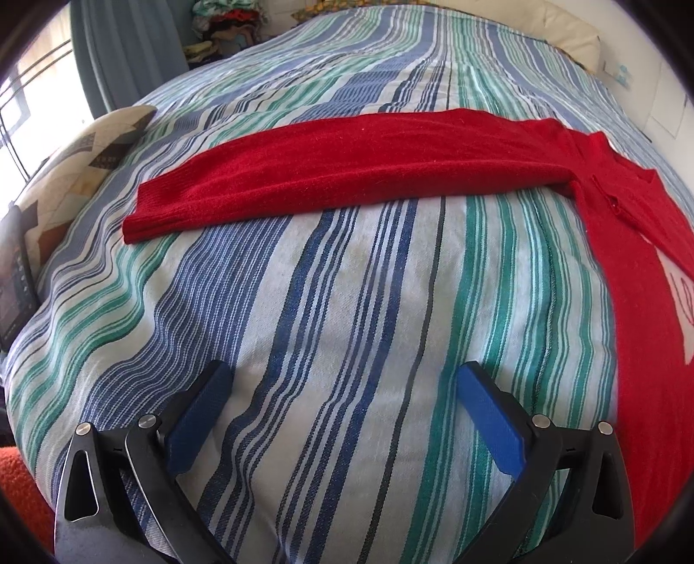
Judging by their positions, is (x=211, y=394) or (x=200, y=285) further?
(x=200, y=285)

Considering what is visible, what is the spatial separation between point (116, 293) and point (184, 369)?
0.077 meters

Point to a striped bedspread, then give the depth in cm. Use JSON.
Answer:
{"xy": [347, 303], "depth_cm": 10.5}

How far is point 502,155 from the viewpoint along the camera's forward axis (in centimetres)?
15.0

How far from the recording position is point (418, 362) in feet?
0.298

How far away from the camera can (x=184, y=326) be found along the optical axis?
0.103 m

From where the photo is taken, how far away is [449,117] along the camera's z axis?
6.90 inches

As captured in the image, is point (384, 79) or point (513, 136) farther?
point (384, 79)

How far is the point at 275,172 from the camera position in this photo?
14.5 centimetres

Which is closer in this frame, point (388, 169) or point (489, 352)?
point (489, 352)

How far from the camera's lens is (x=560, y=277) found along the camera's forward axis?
102 millimetres

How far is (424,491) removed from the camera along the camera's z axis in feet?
0.216

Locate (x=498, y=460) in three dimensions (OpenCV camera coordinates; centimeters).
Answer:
(4.8, 5.5, 6.0)

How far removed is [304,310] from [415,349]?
0.149 feet

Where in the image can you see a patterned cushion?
(87,160)

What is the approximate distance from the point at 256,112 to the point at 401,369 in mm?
270

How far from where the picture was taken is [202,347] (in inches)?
3.85

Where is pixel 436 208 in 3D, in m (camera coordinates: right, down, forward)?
(0.048, -0.040, 0.129)

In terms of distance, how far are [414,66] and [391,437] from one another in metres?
0.500

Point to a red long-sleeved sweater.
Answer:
[642, 269]
